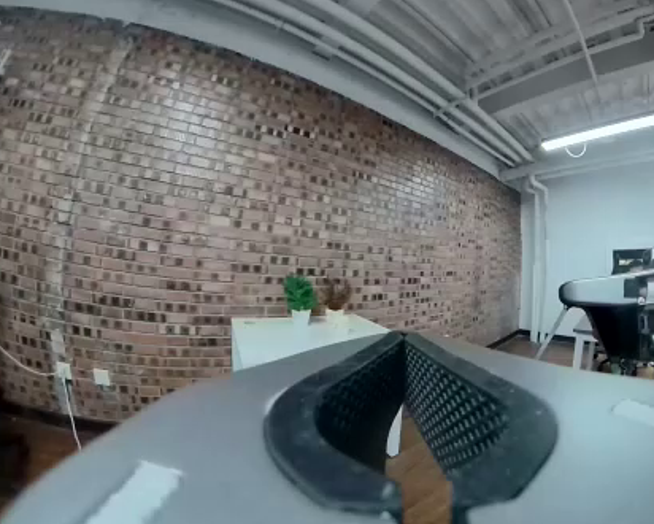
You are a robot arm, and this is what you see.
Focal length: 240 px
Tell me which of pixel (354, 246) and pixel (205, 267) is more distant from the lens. The farther one is pixel (354, 246).
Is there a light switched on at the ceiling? Yes, it's on.
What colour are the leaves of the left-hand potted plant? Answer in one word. Green
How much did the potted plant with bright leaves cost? The photo doesn't show what the plant cost, so I can't tell.
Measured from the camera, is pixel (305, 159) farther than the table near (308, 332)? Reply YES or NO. YES
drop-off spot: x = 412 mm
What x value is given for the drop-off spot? 412 mm
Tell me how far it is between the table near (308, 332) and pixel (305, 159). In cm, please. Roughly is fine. My estimate is 106cm.
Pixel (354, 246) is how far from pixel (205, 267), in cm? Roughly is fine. Just about 95cm.
